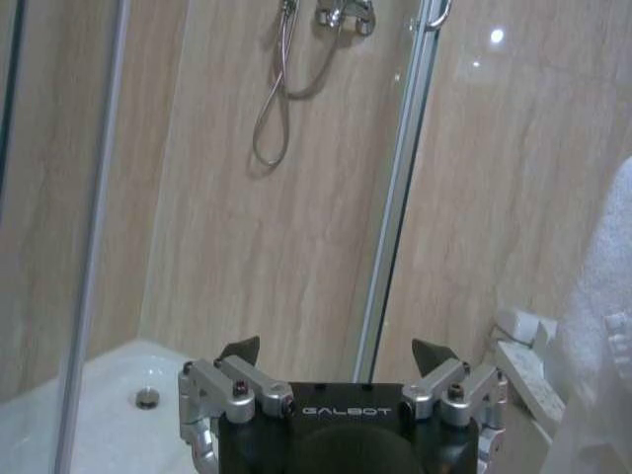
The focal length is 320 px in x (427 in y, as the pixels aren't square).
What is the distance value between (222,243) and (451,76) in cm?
97.0

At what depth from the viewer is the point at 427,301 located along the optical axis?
1.173 meters

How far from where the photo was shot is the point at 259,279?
1.236m

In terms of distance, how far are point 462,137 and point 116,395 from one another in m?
1.355

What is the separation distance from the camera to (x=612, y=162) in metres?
1.082

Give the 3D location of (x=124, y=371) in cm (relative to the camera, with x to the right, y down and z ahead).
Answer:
(-69.3, 35.8, 113.0)

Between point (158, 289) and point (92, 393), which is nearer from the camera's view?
point (92, 393)

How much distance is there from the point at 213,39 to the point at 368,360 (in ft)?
3.518

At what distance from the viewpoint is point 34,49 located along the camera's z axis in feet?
2.455

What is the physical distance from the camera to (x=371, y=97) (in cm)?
119.0

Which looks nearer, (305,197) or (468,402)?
(468,402)

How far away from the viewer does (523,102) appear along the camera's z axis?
1136 millimetres

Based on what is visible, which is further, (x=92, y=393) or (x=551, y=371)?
(x=92, y=393)

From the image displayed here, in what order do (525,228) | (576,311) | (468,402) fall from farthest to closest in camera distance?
(525,228) → (576,311) → (468,402)

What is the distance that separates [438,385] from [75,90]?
1.064 metres

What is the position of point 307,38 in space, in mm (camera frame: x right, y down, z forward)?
(-49, -564, 1214)

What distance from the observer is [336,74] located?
120.3cm

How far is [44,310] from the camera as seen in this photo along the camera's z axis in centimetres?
88.5

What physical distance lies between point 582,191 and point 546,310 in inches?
13.20

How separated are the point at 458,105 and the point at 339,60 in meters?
0.452

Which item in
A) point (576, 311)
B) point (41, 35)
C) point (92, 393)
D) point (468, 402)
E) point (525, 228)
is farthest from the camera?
point (525, 228)

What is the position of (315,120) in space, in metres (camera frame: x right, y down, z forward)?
(-0.019, -0.328, 1.211)

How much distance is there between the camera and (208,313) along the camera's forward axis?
125.9cm
